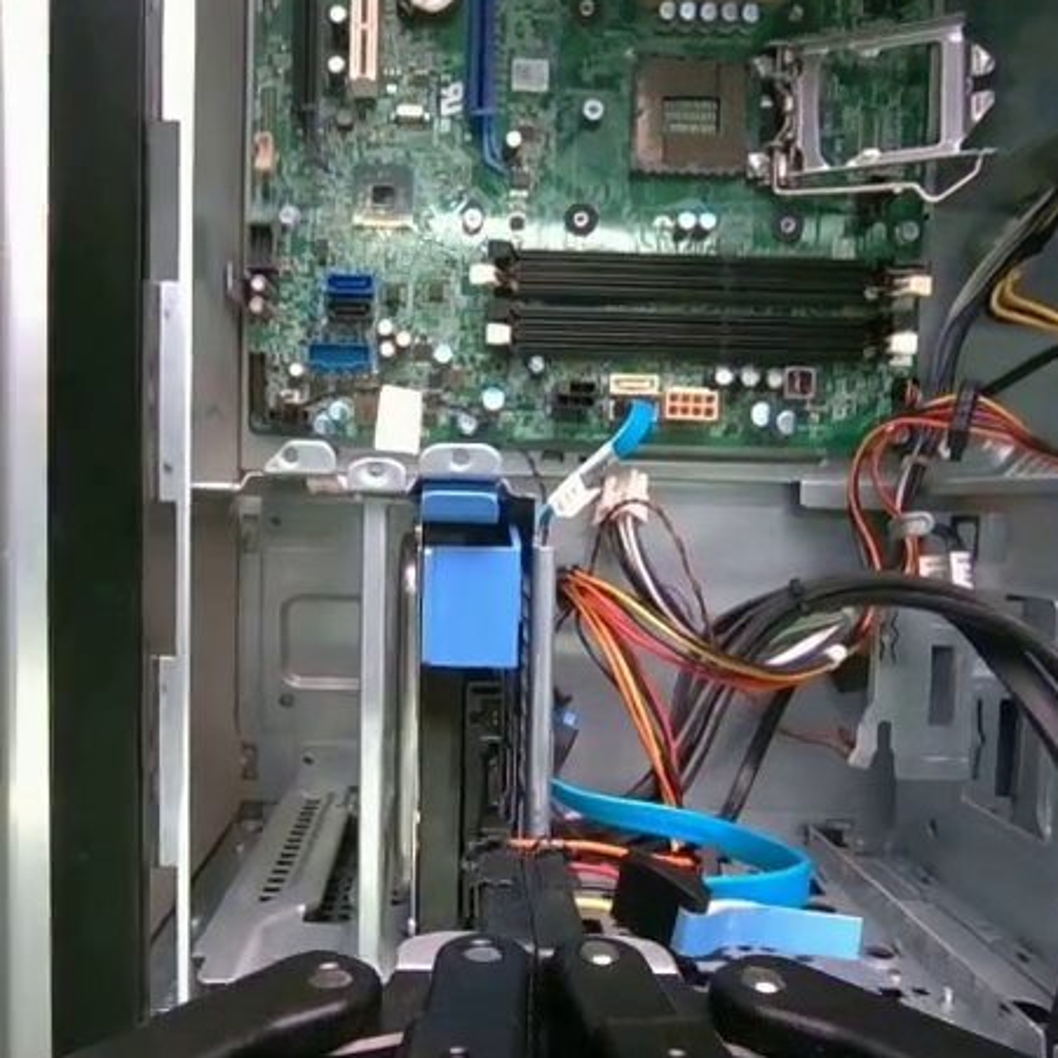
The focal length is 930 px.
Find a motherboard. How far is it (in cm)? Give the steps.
Pixel: (521, 226)
Endpoints: (250, 213), (923, 217)
Size in the image = sqrt((923 - 250)^2 + (217 - 213)^2) = 673 px
Actual size: about 24.3 cm
Distance = focal length * actual size / size in the image = 930 * 24.3 / 673 = 33.6 cm
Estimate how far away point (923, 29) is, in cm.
31.3
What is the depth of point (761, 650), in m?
0.305
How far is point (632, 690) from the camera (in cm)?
28.4
